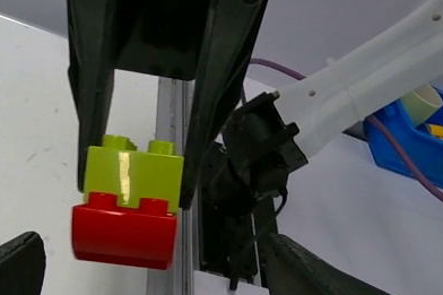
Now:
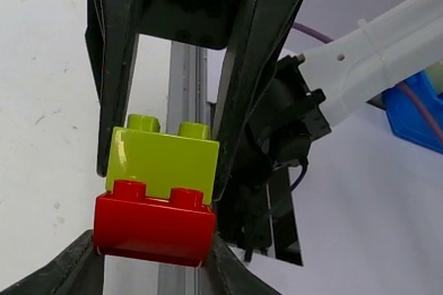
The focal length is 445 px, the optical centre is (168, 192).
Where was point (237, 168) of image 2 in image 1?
[222, 200]
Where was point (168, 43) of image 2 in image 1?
[155, 84]
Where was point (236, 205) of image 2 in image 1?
[222, 235]
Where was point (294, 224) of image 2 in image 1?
hidden
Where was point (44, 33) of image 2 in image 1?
[37, 76]
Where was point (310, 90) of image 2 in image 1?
[285, 124]
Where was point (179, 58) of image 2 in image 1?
[166, 97]
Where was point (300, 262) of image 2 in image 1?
hidden
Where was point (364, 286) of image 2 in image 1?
out of view
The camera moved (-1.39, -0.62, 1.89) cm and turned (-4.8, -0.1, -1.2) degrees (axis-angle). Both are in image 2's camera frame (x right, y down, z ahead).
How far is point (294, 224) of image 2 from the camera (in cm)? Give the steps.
Match in image 1: hidden, so can't triangulate
Depth by eye ≈ 54.2 cm
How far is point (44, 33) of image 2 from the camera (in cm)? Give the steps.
Match in image 1: (37, 76)
Lens distortion: small
Without the rotation = (37, 76) rotated by (4.8, 0.1, 1.2) degrees = (37, 32)
Shift in x = 37 − 44 = -7 px, too small to triangulate
Depth by eye ≈ 53.3 cm
